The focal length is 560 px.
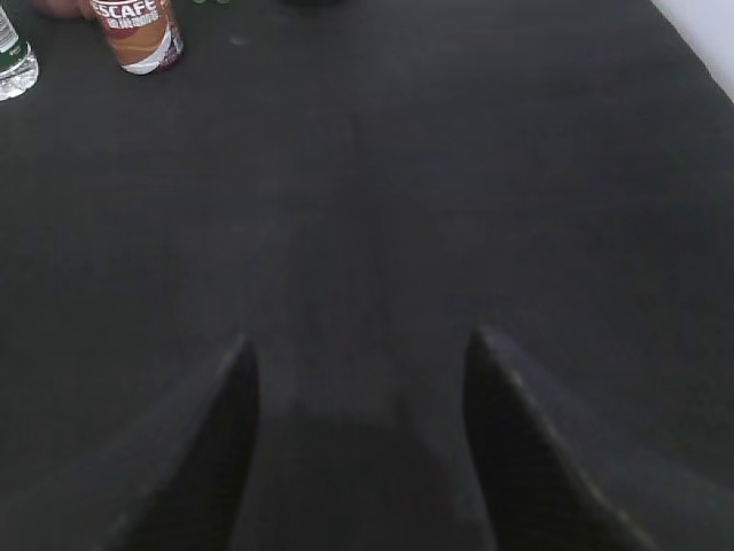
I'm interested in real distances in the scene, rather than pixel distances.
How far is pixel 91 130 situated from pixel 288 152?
137 mm

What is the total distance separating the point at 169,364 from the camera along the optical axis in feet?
0.880

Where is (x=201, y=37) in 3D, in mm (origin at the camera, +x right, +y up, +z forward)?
(-131, 170, 443)

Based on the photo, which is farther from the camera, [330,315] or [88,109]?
[88,109]

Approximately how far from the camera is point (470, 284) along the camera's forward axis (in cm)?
29.1

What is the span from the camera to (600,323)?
275mm

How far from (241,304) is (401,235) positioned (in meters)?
0.094

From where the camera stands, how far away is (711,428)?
24.2cm

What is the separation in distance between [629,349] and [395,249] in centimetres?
12.4

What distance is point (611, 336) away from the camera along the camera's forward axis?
0.270 meters

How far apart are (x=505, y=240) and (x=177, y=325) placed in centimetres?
17.7

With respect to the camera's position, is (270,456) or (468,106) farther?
(468,106)

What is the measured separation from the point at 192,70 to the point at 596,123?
0.935 feet

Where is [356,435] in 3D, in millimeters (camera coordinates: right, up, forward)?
(-6, -79, 247)

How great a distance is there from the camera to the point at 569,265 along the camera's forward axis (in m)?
0.296

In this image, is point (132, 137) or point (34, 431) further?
point (132, 137)

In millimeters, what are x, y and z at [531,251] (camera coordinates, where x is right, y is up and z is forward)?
(87, 1, 302)

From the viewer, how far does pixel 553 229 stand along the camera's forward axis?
0.311 meters

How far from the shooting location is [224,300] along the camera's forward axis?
0.954 feet

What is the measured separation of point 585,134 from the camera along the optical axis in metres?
0.356

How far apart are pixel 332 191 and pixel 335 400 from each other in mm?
131
